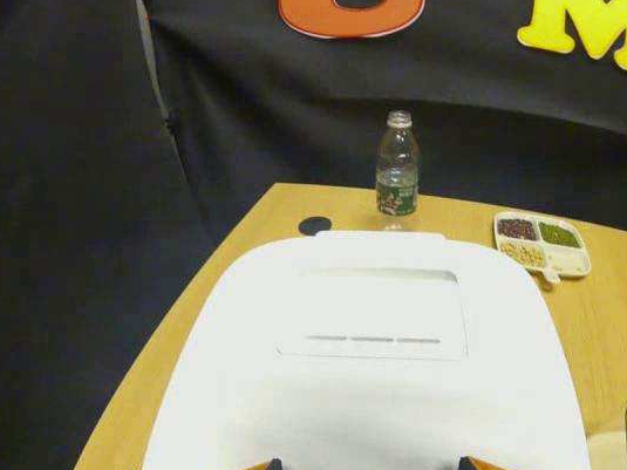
**The surface at column 362, row 406 is how far from the surface at column 388, row 41? Answer in a sentence.**
It's about 674 mm.

**nearer the camera? the surface at column 196, row 259 or the surface at column 223, row 148
Answer in a sentence.**
The surface at column 223, row 148 is closer to the camera.

**Is it the case that the surface at column 388, row 41 is closer to the camera than the surface at column 493, row 372? True or false?**
false

**What's the range from the camera to the surface at column 224, row 468? Tell me briefly.**
Depth: 134 mm.

**Is the surface at column 145, row 134 more remote from the camera than the surface at column 362, row 406? True or false?**
true

